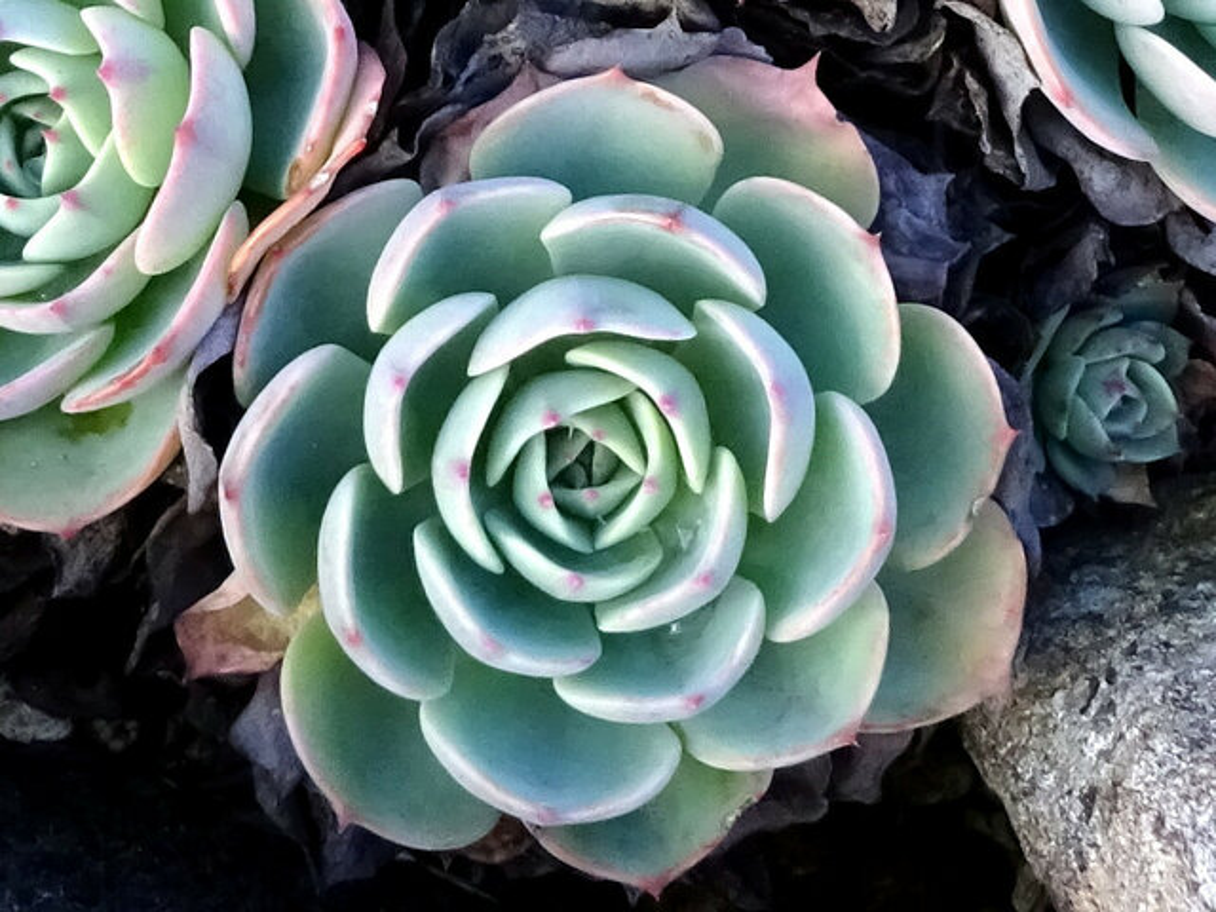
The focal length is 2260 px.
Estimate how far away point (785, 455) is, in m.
0.310
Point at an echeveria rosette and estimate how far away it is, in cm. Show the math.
Position in the image: (614, 475)
Edges: (318, 783), (876, 185)
Apparent span = sqrt((876 - 318)**2 + (783 - 185)**2) = 818 px
Actual span ~ 12.0 cm
Depth = focal length * actual span / apparent span = 2260 * 12.0 / 818 = 33.2 cm
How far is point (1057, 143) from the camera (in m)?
0.377
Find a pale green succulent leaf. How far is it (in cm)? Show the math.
Position in the image: (289, 472)
Edges: (255, 597), (327, 346)
Apparent span = sqrt((327 - 255)**2 + (597 - 346)**2) = 261 px
Actual span ~ 3.8 cm
Depth = focal length * actual span / apparent span = 2260 * 3.8 / 261 = 32.9 cm
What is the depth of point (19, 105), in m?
0.352
